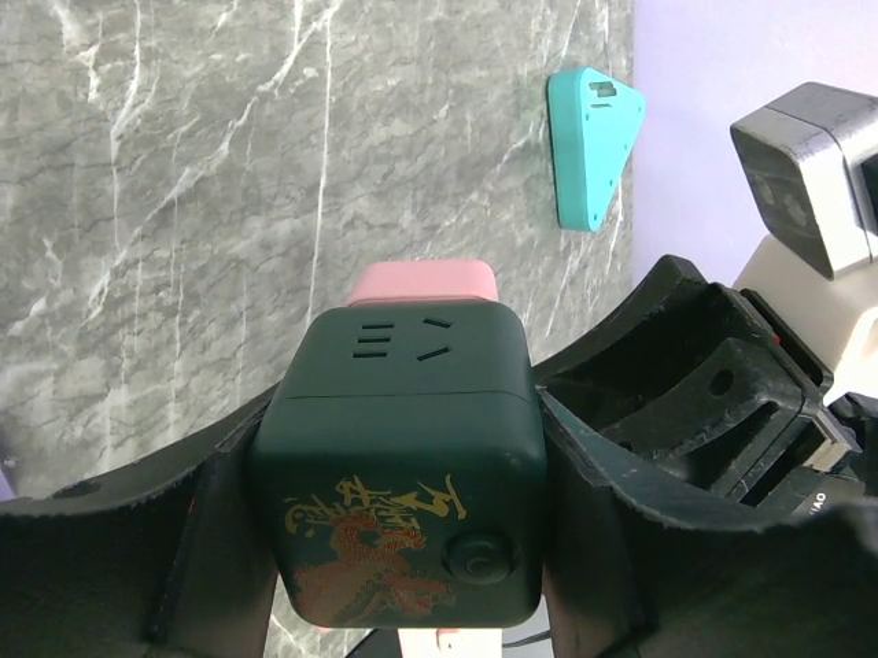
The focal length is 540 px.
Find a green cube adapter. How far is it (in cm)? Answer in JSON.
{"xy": [398, 455], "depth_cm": 9.6}
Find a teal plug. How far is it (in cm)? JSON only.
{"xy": [596, 113], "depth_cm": 43.9}
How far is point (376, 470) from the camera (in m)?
0.10
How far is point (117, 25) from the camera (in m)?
0.22
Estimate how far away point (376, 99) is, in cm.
31.9
